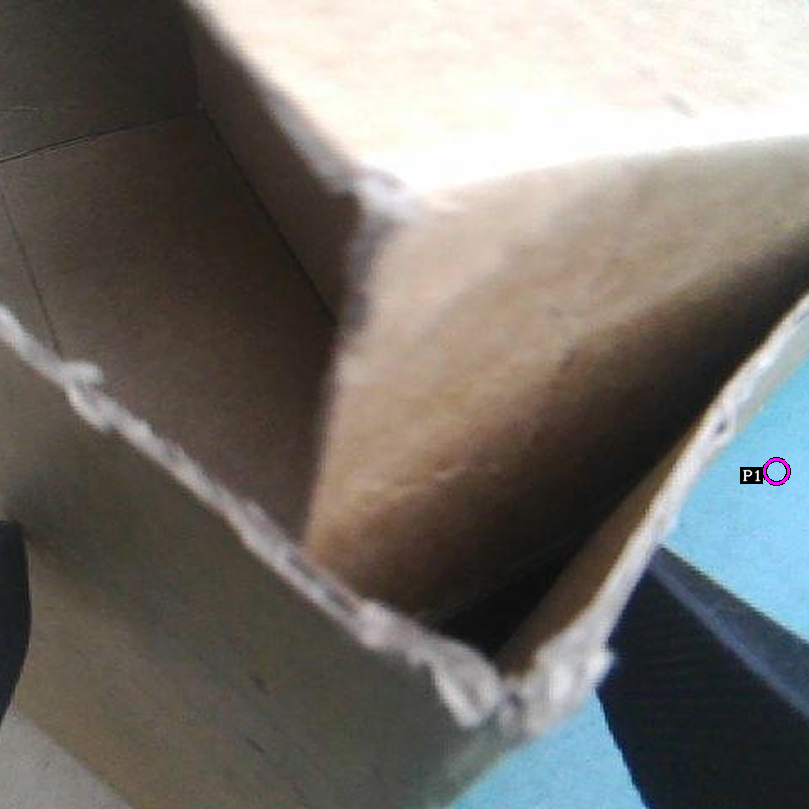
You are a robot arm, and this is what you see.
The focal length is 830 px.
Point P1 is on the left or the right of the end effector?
right
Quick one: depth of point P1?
281 mm
